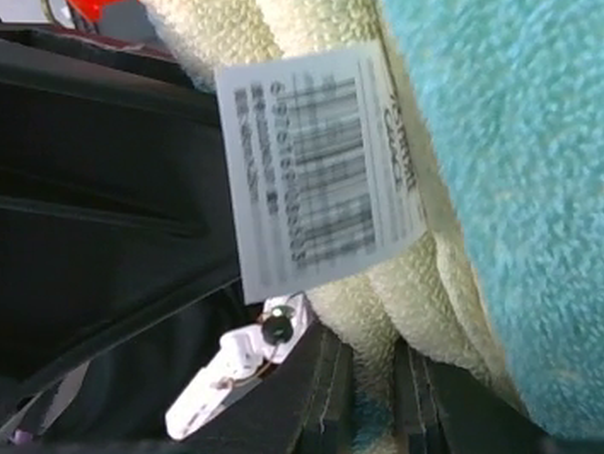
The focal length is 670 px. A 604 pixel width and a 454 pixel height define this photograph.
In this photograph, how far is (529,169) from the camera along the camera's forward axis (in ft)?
0.33

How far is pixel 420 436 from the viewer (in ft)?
0.28

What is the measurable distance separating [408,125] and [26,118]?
0.07 metres

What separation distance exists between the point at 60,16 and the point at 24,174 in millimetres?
2315

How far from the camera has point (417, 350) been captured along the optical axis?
0.11 m

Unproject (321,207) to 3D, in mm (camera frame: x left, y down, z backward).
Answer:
(-3, -3, -113)

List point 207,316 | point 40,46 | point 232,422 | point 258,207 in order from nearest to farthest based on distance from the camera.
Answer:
1. point 232,422
2. point 258,207
3. point 40,46
4. point 207,316

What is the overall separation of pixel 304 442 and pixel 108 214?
63 mm

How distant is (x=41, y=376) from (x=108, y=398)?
1.08 m

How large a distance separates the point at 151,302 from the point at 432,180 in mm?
57

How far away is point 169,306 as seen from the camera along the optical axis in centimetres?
12.8

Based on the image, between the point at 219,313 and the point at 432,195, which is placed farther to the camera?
the point at 219,313

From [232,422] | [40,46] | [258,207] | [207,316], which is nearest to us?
[232,422]

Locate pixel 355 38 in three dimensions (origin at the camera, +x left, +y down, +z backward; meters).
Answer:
(-0.009, -0.031, -0.111)

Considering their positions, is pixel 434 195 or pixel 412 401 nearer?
pixel 412 401

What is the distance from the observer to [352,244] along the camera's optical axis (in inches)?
4.55

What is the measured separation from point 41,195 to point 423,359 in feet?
0.24

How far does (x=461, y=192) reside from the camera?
0.367 feet

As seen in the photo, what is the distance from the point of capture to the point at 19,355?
13.6cm

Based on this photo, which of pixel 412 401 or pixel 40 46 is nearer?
pixel 412 401

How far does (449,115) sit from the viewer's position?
107mm

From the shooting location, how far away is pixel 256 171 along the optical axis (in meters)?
0.11

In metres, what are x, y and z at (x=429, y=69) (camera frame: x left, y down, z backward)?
(-0.020, -0.025, -0.106)
